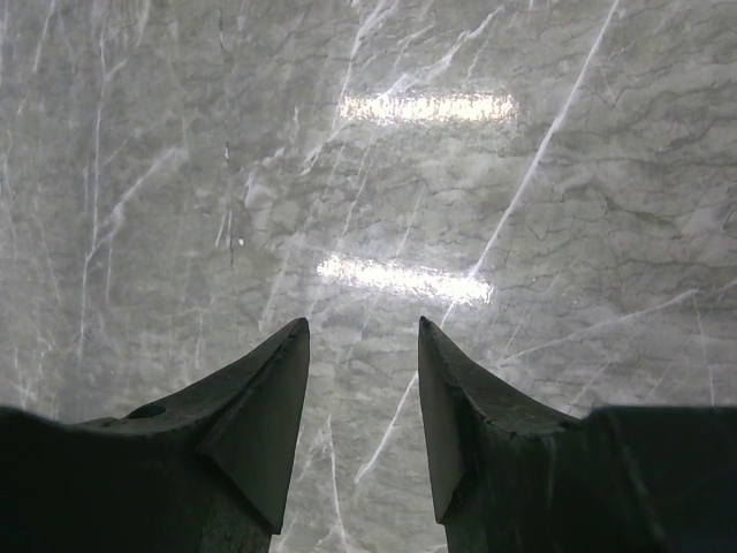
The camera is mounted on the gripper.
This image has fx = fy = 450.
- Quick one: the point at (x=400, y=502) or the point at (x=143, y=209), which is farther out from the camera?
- The point at (x=143, y=209)
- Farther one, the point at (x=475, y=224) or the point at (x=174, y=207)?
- The point at (x=174, y=207)
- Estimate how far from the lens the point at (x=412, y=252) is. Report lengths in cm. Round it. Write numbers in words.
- Twenty-four centimetres
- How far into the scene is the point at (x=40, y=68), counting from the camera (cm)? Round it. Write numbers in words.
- Thirty-four centimetres
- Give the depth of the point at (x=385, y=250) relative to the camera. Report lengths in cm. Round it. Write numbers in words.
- Twenty-five centimetres
